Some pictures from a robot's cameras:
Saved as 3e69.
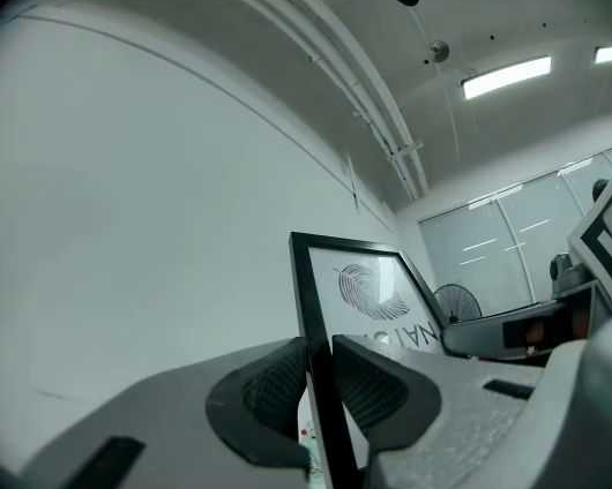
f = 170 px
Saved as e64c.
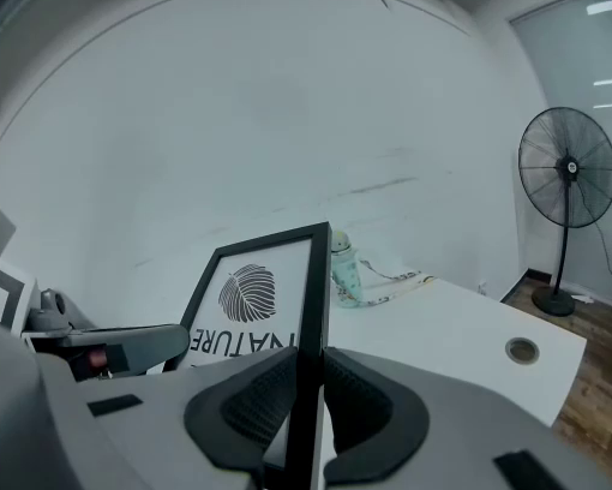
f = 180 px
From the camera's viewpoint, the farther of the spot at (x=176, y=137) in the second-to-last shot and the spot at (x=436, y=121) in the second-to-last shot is the spot at (x=436, y=121) in the second-to-last shot.
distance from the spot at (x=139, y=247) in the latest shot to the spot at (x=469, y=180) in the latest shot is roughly 1407 mm
